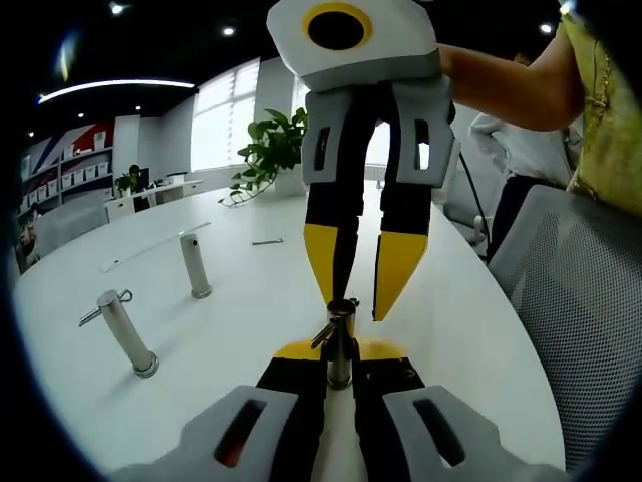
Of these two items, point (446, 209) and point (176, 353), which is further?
point (446, 209)

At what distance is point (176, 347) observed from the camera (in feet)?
0.385

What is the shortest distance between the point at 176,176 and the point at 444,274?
3.875 metres

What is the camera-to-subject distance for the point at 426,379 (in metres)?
0.113

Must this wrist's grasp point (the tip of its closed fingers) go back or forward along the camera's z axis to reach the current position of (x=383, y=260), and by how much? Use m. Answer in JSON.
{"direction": "back", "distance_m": 0.022}

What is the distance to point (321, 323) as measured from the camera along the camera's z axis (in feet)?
0.552

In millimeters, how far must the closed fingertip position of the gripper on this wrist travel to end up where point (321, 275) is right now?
45

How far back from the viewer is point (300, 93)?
216.5 centimetres

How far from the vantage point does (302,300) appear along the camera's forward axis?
19.7 centimetres

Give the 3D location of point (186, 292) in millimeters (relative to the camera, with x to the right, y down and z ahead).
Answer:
(-168, 53, 188)

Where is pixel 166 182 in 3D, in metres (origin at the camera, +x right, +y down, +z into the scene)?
(-2.871, -1.048, 2.585)

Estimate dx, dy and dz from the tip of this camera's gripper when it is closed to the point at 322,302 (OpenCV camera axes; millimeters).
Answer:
(-17, -3, 80)

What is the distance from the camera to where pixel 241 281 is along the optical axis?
0.726 ft

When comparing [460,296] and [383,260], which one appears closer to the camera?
[383,260]

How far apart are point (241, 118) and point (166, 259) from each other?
3.226 m

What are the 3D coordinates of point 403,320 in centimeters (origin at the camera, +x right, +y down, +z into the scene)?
(5.9, 6.7, 17.2)

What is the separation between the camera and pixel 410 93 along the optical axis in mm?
79

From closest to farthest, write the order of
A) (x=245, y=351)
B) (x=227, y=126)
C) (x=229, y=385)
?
(x=229, y=385)
(x=245, y=351)
(x=227, y=126)

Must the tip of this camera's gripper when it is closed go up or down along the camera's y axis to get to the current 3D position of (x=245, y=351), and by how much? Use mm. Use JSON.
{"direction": "down", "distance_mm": 20}

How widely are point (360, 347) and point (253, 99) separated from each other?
341.3cm

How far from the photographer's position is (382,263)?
0.094 meters

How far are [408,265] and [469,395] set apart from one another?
106 millimetres

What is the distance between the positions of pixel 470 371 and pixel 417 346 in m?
0.049

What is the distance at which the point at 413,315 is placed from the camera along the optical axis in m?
0.178

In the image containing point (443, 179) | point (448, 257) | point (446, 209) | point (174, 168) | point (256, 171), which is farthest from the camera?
point (174, 168)

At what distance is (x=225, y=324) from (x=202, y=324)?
0.023 m
